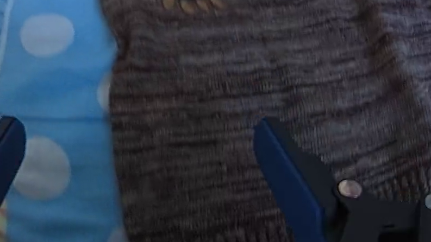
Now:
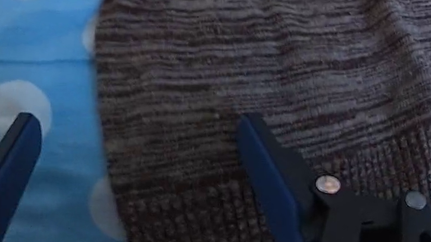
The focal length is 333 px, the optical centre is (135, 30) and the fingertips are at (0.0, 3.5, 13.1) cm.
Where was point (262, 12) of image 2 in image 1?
[269, 64]
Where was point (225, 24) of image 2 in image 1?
[233, 78]
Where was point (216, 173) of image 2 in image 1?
[223, 222]
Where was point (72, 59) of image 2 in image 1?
[87, 117]
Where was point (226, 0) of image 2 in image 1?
[234, 54]
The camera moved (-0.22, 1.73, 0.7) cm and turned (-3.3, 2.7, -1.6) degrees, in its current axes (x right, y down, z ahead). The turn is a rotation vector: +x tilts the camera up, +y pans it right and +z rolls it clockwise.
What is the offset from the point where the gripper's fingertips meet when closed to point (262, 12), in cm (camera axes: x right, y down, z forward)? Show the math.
In image 1: (269, 64)
Lens distortion: too large to triangulate
Depth ≈ 14.4 cm
Right of the camera ≈ 5.8 cm
Down from the camera ≈ -0.8 cm
From the fingertips = (right, down, depth) - fingertips = (5.8, -0.8, 14.4) - (0.0, 3.5, 13.1) = (5.8, -4.3, 1.3) cm
Between the fingers? no
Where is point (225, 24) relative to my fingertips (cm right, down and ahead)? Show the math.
In image 1: (233, 78)
Lens distortion: small
Without the rotation = (233, 78) rotated by (3.3, -2.7, 1.6) degrees = (214, 61)
Shift in y = 61 - 24 = 37 px
Pixels from centre = 61 - 30 = 31 px
Depth = (focal length * move down - pixels from centre * move ahead) / shift = (333 * 1.73 - 31 * 0.7) / 37 = (576.09 - 21.7) / 37 = 554.39 / 37 = 15.0 cm
Right of the camera = (x - centre x) * depth / focal length = (225 - 135) * 15.0 / 333 = 4.1 cm
Down from the camera = (y - centre y) * depth / focal length = (24 - 30) * 15.0 / 333 = -0.3 cm
From the fingertips = (right, down, depth) - fingertips = (4.1, -0.3, 15.0) - (0.0, 3.5, 13.1) = (4.1, -3.8, 1.9) cm
Between the fingers? no
